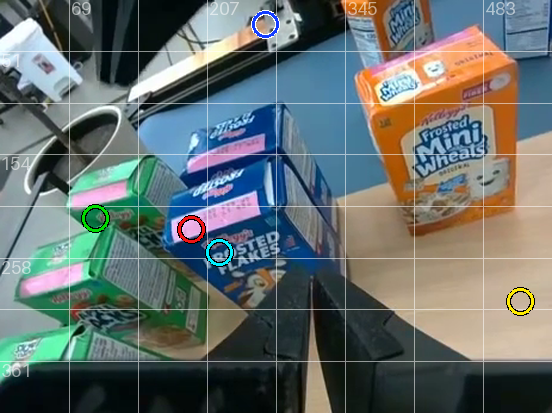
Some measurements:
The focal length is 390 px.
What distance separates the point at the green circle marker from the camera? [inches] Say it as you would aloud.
eleven inches
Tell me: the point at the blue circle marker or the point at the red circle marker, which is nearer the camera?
the point at the red circle marker
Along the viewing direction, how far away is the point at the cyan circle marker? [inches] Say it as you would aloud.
nine inches
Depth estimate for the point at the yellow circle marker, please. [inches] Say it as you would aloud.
nine inches
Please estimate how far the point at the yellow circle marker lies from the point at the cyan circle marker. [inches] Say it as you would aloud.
seven inches
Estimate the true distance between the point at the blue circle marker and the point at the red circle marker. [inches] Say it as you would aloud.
twenty-three inches
